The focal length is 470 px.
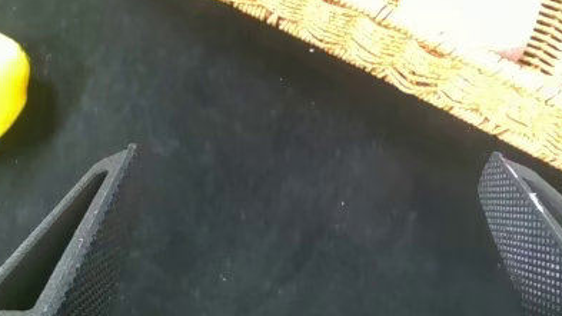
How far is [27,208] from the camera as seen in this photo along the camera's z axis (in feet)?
0.855

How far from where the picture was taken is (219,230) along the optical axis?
0.833 feet

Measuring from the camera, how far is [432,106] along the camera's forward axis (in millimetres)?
266

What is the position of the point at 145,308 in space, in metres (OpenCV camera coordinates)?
(-0.074, 0.082, 0.246)

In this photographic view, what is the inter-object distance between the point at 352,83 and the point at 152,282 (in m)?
0.158

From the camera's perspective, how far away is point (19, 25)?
0.930ft

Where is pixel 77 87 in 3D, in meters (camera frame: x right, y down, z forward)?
(-0.119, -0.041, 0.274)

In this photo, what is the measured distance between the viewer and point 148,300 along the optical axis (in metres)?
0.247

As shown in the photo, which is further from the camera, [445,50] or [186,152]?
[186,152]

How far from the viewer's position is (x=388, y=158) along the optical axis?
260 millimetres

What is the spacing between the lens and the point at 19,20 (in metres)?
0.284

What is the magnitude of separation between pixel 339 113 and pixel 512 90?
0.298ft

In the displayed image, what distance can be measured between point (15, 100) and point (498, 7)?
9.77 inches

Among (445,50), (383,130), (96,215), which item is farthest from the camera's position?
(383,130)

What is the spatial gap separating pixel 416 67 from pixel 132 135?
159 mm

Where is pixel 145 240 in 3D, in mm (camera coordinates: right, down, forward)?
(-75, 46, 254)

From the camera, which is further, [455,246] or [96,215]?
[455,246]

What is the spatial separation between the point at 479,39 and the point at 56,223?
8.01 inches

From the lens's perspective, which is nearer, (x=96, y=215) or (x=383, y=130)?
(x=96, y=215)

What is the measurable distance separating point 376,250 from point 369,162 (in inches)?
1.93

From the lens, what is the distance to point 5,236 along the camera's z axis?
258mm

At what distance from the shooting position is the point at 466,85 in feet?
0.732

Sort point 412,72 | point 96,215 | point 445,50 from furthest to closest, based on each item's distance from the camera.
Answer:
point 412,72, point 445,50, point 96,215
